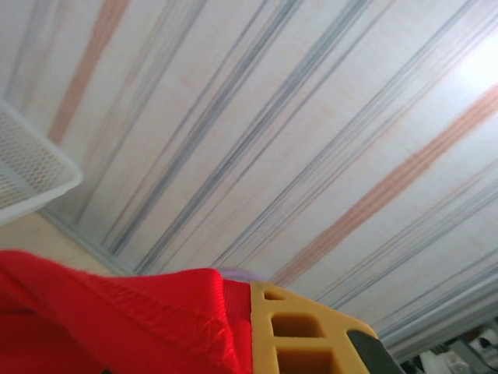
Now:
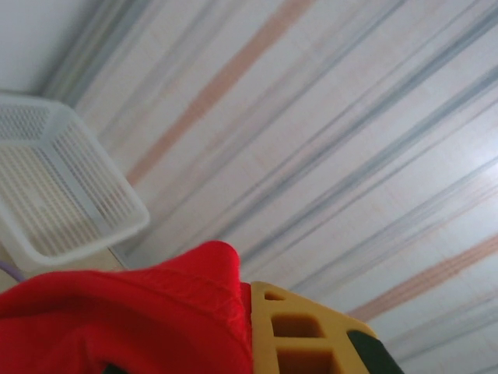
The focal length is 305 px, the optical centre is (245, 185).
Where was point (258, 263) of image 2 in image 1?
[212, 202]
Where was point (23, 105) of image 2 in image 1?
out of view
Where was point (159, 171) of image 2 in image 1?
[82, 120]
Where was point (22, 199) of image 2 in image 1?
out of view
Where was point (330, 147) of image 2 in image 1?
[260, 47]
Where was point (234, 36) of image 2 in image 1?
out of view
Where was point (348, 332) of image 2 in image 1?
on the gripper
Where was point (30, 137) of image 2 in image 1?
out of view
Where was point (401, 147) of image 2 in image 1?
[342, 28]
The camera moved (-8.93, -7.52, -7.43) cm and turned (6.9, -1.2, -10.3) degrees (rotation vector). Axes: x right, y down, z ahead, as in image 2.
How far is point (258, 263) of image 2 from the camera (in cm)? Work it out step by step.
In image 1: (212, 202)
Lens distortion: small
Corrected for the turn = (212, 202) rotated by (-6.9, 1.2, 10.3) degrees = (212, 233)
Shift in x = 212 − 258 = -46 px
Pixels from centre = 212 − 245 = -33 px
Depth = (focal length × move right − pixels from centre × move ahead) ÷ shift = (305 × (-8.93) − (-33) × (-7.43)) ÷ (-46) = (-2723.65 − 245.19) ÷ (-46) = -2968.84 ÷ (-46) = 64.5 cm
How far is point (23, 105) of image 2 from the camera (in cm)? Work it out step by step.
In image 1: out of view, so can't triangulate
Estimated depth ≈ 60.5 cm
